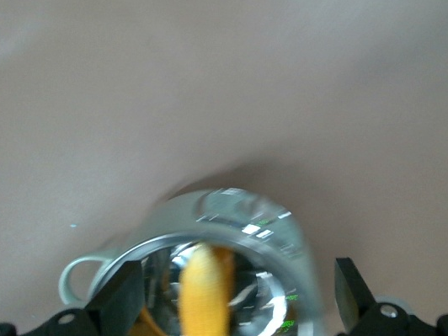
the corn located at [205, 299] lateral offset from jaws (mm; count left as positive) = +40
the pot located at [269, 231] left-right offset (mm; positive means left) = -19
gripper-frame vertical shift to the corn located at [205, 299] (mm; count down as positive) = +99
